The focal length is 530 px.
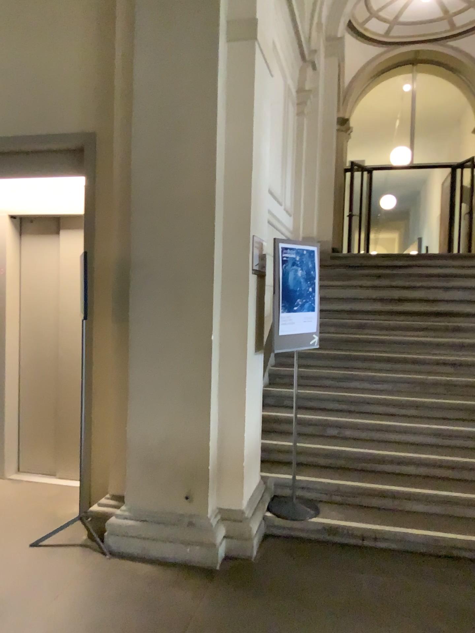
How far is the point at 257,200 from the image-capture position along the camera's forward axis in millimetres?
3203

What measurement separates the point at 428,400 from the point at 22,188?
3774 mm

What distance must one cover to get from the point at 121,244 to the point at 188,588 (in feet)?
6.53

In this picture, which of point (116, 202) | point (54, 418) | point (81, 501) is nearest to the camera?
point (116, 202)

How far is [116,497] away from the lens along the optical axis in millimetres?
3377

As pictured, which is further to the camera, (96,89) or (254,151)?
(96,89)

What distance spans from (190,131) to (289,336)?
1.43 meters

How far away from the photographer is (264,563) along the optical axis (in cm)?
306

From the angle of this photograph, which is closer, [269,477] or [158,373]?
[158,373]

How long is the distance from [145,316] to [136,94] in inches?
53.7

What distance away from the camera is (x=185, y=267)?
3.10 m

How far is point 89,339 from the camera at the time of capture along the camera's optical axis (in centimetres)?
377

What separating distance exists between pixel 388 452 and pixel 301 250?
5.46ft

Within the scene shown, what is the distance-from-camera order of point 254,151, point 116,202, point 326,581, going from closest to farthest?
point 326,581, point 254,151, point 116,202

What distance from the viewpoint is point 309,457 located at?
157 inches

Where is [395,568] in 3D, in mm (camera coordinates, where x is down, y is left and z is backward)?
(1495, -919, -3029)

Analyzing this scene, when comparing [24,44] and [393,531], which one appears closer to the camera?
[393,531]

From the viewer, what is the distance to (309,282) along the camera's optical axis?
3.64m

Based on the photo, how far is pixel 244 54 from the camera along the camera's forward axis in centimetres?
316

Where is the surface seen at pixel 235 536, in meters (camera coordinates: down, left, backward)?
(1.37, 0.01, -3.16)

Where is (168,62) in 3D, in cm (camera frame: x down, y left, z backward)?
(-147, 41, -312)

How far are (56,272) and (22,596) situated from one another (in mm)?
2498

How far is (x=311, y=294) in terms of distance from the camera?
365 centimetres
